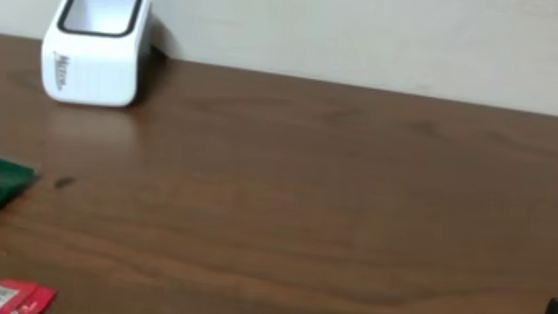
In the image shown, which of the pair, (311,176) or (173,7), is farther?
(173,7)

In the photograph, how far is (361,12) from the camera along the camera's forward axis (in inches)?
22.34

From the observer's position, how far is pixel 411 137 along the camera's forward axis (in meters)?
0.52

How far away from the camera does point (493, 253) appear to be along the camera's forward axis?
0.38 m

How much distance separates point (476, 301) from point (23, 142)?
1.200ft

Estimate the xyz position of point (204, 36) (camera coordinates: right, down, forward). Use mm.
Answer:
(-85, -137, 604)

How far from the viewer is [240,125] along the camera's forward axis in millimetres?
500

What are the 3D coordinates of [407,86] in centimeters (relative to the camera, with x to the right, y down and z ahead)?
(14.5, -8.0, 60.3)

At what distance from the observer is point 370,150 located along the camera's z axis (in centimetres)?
49.1

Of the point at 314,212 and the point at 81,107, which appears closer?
the point at 314,212

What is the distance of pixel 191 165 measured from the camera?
1.430 ft

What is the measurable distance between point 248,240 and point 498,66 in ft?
1.21

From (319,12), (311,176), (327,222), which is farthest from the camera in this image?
(319,12)

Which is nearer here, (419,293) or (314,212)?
(419,293)

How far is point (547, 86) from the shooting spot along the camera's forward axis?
0.58 meters

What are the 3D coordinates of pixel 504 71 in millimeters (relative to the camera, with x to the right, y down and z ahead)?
(244, -93, 580)

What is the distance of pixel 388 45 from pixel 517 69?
0.463ft

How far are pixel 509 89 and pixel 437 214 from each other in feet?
0.81

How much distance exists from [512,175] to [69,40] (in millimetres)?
418

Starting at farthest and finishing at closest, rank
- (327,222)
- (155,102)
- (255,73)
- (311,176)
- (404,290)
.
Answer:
(255,73) → (155,102) → (311,176) → (327,222) → (404,290)

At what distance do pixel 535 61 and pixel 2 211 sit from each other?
528 millimetres

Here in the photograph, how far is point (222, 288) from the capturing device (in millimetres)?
325

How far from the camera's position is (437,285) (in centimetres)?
35.1
